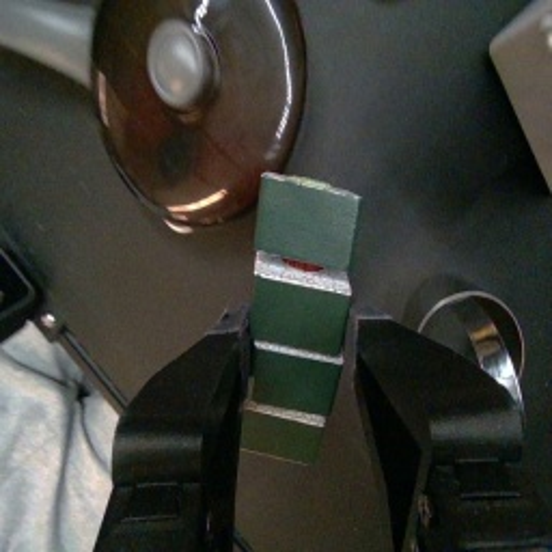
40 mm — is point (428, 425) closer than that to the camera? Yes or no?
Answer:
No.
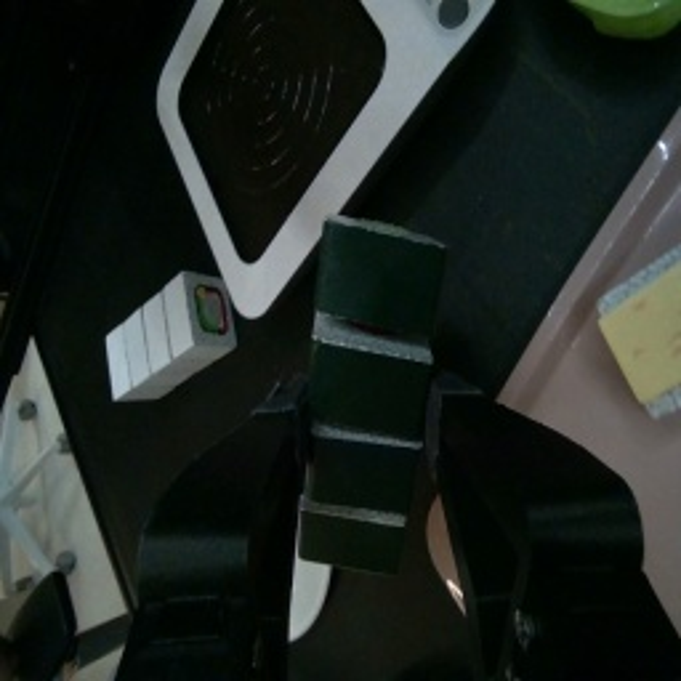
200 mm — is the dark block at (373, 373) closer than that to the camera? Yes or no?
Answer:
Yes.
